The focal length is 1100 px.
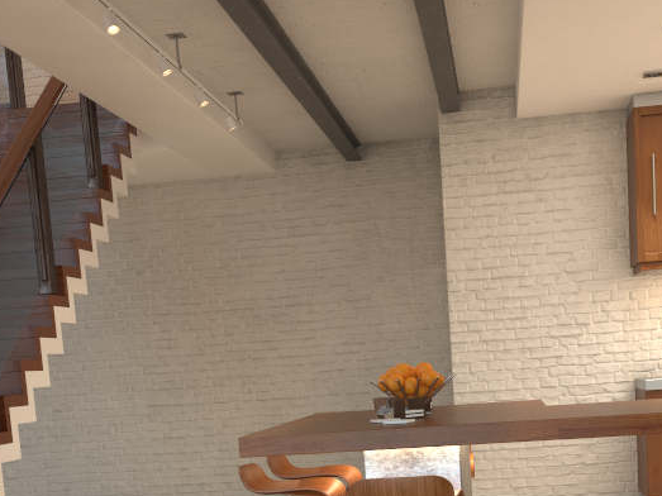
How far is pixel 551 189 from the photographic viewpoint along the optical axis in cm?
825

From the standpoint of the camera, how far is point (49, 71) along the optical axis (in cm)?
658

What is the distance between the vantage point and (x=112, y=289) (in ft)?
33.9

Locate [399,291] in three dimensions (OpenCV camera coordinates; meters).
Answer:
(0.60, 0.38, 9.91)

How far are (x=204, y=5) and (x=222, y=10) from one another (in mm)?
127

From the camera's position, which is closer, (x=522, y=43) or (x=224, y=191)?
(x=522, y=43)

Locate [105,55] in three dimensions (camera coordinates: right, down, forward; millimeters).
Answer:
(-1192, -982, 6337)

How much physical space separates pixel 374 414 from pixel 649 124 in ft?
12.2

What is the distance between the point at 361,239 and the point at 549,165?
223 centimetres

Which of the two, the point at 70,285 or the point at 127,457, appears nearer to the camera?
the point at 70,285

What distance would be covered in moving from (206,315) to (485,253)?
117 inches

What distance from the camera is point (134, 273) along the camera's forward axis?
405 inches

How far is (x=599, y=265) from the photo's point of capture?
321 inches

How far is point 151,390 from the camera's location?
10.2 metres

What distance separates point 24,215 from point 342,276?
386 centimetres

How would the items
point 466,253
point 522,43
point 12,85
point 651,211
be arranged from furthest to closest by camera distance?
1. point 12,85
2. point 466,253
3. point 651,211
4. point 522,43

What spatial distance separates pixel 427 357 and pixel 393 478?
246 inches

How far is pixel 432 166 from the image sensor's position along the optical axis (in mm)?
9970

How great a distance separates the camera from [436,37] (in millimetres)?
6531

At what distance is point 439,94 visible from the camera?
7.85 metres

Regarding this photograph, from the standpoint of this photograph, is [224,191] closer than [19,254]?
No

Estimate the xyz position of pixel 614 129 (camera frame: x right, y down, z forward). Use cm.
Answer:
(202, -81, 823)

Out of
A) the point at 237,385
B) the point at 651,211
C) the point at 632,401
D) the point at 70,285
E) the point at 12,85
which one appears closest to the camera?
the point at 632,401
